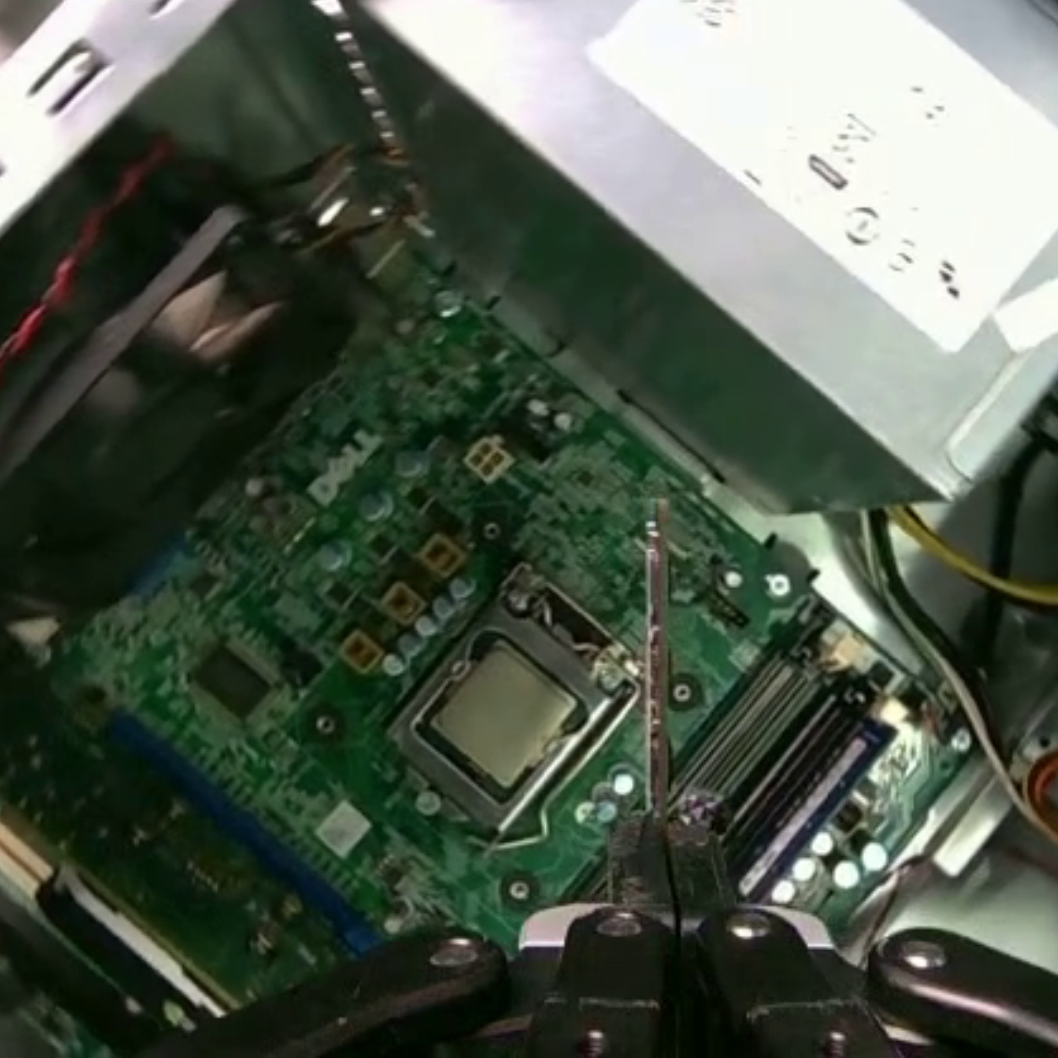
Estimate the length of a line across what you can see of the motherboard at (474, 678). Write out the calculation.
Physical size: about 18.3 cm
Edges: (165, 948), (697, 484)
Size in the image = sqrt((697 - 165)^2 + (948 - 484)^2) = 706 px
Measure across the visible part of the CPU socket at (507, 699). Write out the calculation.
Physical size: about 4.8 cm
Edges: (454, 651), (576, 761)
Size in the image = sqrt((576 - 454)^2 + (761 - 651)^2) = 164 px
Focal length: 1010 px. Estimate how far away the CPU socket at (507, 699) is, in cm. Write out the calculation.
Depth = focal length * physical size / size in the image = 1010 * 4.8 / 164 = 29.6 cm
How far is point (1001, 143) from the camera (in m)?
0.169
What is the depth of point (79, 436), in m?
0.181
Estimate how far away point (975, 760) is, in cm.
31.2
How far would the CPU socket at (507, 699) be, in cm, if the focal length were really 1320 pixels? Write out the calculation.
Depth = focal length * physical size / size in the image = 1320 * 4.8 / 164 = 38.6 cm
